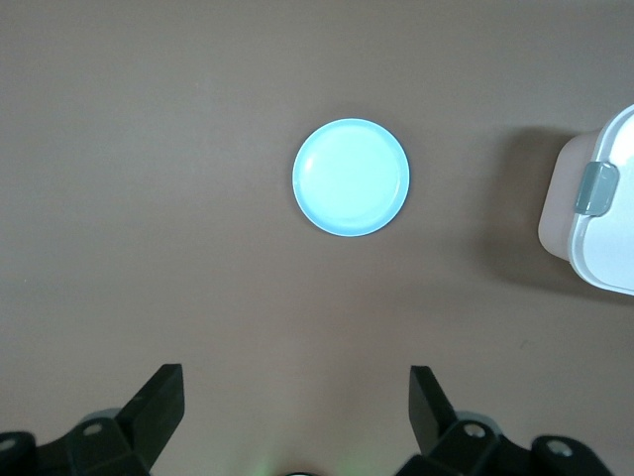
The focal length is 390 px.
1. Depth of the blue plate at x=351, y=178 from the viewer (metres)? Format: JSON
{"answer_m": 0.624}
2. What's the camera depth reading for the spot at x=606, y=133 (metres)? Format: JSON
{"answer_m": 0.464}
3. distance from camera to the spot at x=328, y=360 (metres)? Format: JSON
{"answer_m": 0.679}
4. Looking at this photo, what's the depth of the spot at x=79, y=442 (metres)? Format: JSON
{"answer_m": 0.099}
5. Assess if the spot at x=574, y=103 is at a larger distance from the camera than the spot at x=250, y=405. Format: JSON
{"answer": false}
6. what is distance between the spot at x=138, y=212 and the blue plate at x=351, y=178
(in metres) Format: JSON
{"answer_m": 0.367}
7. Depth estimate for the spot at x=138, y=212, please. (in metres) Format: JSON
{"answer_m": 0.654}
